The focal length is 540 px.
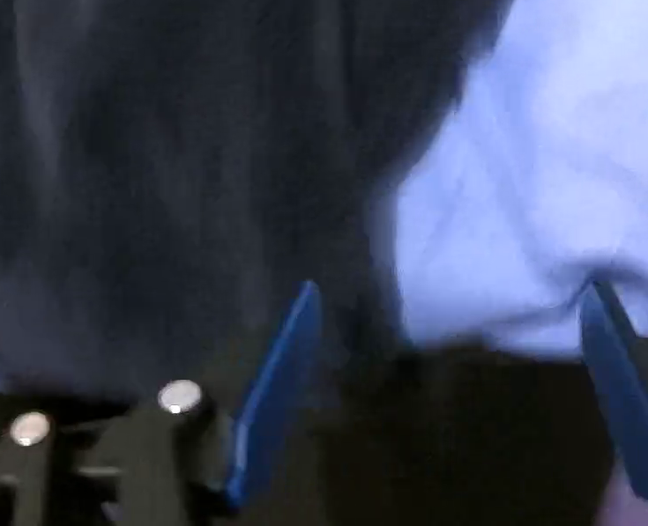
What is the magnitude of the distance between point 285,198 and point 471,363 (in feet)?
0.272

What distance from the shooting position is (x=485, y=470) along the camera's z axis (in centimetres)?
17.7

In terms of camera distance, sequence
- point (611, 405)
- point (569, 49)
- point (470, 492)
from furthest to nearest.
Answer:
point (470, 492) → point (569, 49) → point (611, 405)

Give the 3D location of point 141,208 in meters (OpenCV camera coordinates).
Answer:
(-0.066, -0.017, 0.187)

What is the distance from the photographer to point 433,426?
0.183m

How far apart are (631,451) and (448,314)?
0.089 m

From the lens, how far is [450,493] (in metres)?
0.179

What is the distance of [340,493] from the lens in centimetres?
19.2

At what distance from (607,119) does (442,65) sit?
5.5 cm

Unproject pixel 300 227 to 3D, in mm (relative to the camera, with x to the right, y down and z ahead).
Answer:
(-7, -11, 168)

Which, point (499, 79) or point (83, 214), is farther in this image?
point (83, 214)

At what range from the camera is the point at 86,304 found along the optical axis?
7.64 inches

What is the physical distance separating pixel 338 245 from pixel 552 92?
0.081 metres

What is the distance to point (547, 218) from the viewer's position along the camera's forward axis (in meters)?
0.144

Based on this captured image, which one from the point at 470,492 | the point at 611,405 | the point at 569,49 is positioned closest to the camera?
the point at 611,405

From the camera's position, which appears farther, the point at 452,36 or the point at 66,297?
the point at 66,297

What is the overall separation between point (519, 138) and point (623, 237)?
1.69 inches

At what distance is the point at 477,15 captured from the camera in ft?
0.504

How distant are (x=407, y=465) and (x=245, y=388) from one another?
116 mm

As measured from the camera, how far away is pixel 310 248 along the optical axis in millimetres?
168

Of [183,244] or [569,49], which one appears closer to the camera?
[569,49]

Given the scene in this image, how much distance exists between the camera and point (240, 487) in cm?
7.4

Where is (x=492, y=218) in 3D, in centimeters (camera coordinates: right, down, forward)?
(4.8, -1.2, 15.1)
